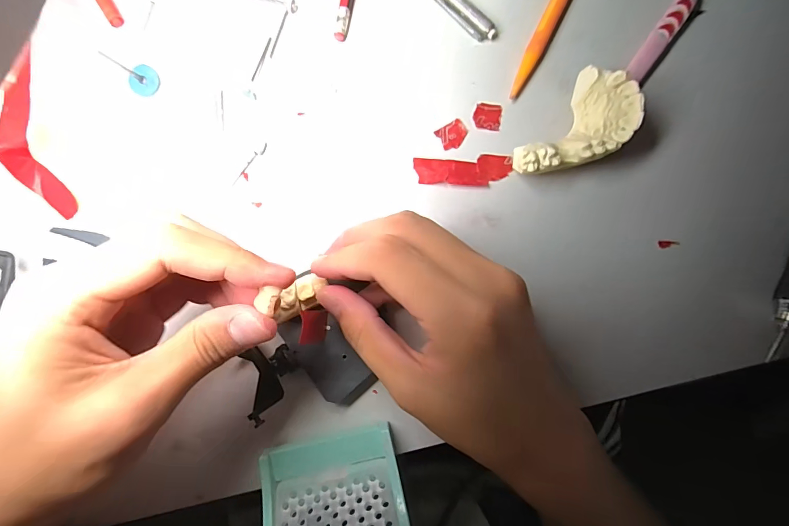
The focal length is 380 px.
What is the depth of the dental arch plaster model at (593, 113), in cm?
20.7
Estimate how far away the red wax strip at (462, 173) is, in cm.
22.4
